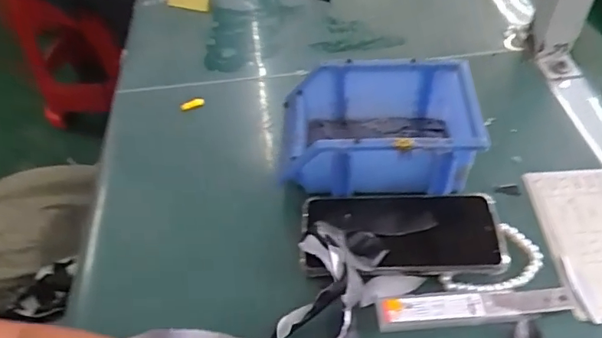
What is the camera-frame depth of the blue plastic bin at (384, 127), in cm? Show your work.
Edges: (282, 137), (489, 135)
Real size parallel to the image plane ≈ 19.7 cm
Apparent size = √((489 − 282)² + (137 − 135)²) = 207 px
Focal length ≈ 500 px
Distance from the camera = focal length × real size ÷ apparent size = 500 × 19.7 ÷ 207 = 47.6 cm
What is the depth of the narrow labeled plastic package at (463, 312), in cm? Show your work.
Edges: (377, 314), (573, 299)
Real size parallel to the image plane ≈ 15.1 cm
Apparent size = √((573 − 377)² + (314 − 299)²) = 197 px
Distance from the camera = focal length × real size ÷ apparent size = 500 × 15.1 ÷ 197 = 38.3 cm
